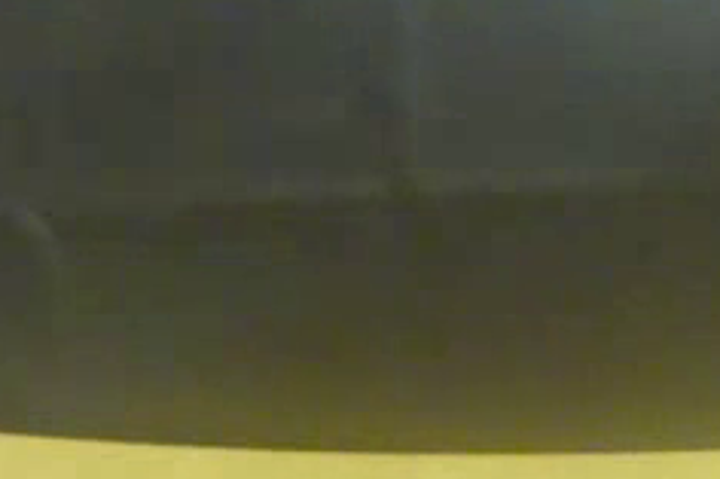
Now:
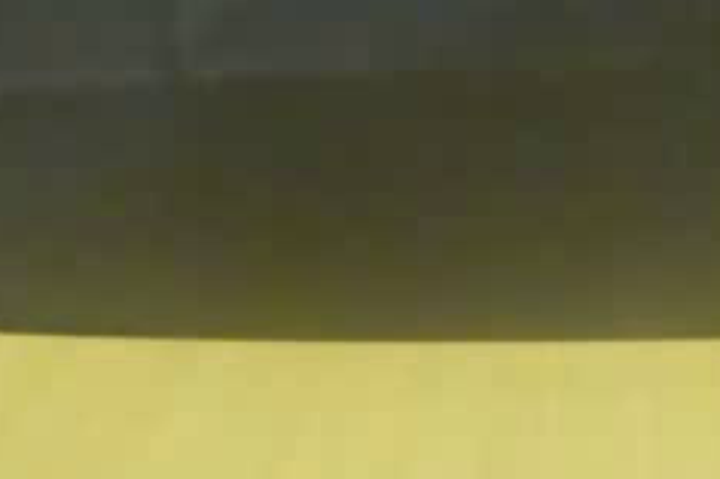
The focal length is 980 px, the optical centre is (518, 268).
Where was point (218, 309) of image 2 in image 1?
[436, 416]
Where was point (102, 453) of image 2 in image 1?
out of view
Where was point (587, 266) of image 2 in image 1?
out of view
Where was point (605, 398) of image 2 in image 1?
out of view
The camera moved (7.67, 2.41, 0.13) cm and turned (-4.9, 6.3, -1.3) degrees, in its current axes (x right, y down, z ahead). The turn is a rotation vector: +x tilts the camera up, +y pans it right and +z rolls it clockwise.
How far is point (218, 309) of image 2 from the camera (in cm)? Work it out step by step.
Match in image 1: (436, 416)
Lens distortion: too large to triangulate
Depth ≈ 64.5 cm
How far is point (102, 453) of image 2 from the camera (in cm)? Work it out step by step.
Match in image 1: out of view, so can't triangulate
Depth ≈ 50.2 cm
